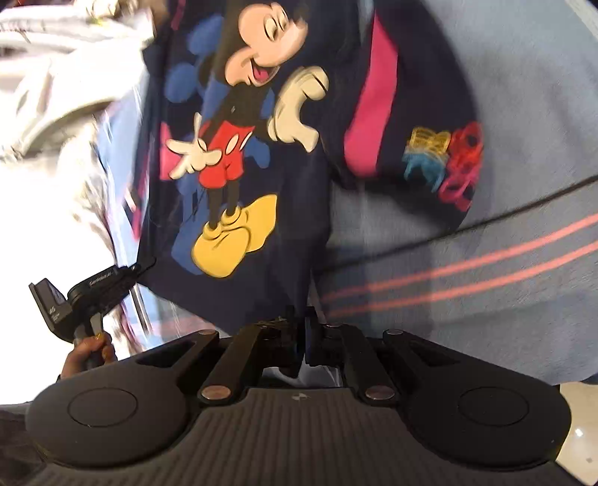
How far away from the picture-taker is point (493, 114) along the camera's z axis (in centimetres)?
10.8

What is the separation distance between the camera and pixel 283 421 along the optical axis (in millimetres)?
48

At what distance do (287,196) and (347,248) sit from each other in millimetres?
51

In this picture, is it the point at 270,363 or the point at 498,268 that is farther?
the point at 498,268

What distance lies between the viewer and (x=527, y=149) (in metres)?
0.10

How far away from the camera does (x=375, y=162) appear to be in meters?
0.15

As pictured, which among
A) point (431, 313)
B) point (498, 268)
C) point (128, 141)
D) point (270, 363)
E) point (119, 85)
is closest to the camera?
point (270, 363)

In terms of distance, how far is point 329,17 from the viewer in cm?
15.0

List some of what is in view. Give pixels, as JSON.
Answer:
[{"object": "shirt", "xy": [242, 130]}]

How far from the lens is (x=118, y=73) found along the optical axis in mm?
666

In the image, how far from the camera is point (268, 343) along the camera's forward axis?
0.320 feet

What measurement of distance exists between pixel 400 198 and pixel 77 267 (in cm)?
88.8

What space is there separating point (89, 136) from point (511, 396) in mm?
1007

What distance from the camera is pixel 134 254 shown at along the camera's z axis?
519mm

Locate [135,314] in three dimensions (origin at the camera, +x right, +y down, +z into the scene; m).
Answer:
(-0.399, 0.158, 0.572)

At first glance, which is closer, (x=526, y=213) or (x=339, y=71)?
(x=526, y=213)

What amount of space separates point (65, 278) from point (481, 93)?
98.5 centimetres

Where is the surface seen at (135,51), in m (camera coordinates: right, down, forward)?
(-0.628, -0.743, 0.715)
